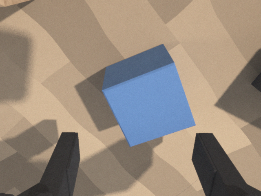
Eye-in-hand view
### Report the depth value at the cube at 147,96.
Somewhere near 12.1 centimetres.

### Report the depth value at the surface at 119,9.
Somewhere near 13.7 centimetres.

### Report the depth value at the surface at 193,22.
Somewhere near 14.2 centimetres.

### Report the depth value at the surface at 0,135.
Somewhere near 17.2 centimetres.

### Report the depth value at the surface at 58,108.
Somewhere near 16.3 centimetres.

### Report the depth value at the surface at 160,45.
Somewhere near 14.5 centimetres.

